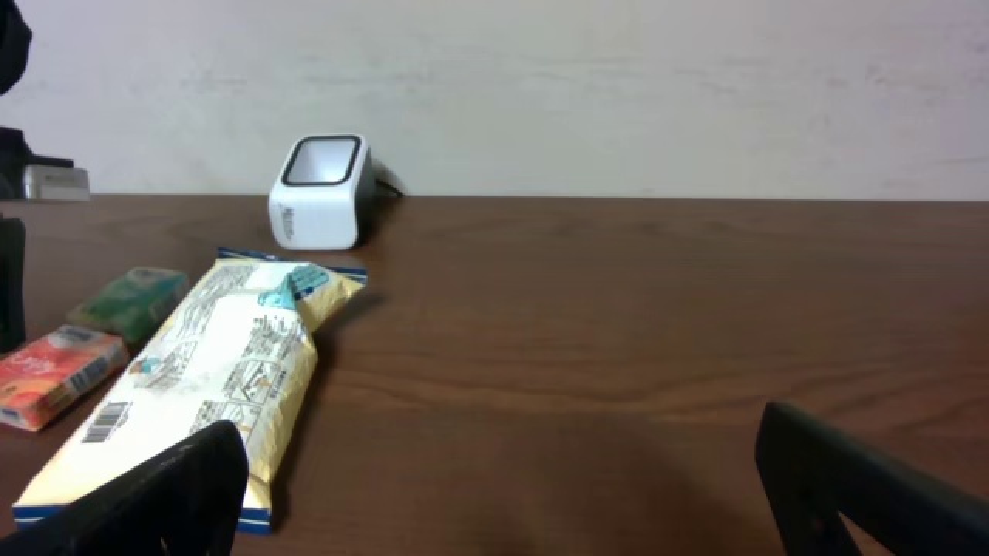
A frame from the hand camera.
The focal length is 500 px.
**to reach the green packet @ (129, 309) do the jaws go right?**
no

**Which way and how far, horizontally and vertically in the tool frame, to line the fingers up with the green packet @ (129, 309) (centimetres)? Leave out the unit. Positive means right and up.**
(-28.1, -11.2)

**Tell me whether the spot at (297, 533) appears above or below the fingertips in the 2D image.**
below

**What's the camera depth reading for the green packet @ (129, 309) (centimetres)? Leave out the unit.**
38.4

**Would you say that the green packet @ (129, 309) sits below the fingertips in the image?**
no

